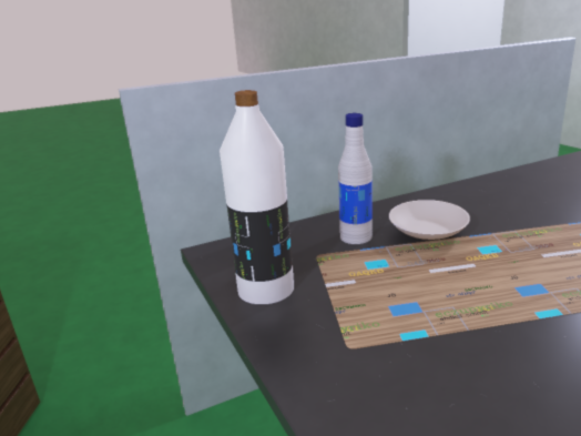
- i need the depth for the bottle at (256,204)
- It's 2.6 feet away.
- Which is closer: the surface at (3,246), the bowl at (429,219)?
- The bowl at (429,219) is nearer.
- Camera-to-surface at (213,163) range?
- About 4.4 feet from the camera.
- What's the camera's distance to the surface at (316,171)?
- It's about 4.8 feet away.
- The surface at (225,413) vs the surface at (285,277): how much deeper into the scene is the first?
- 2.3 feet.
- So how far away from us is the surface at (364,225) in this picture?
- Depth: 3.3 feet.
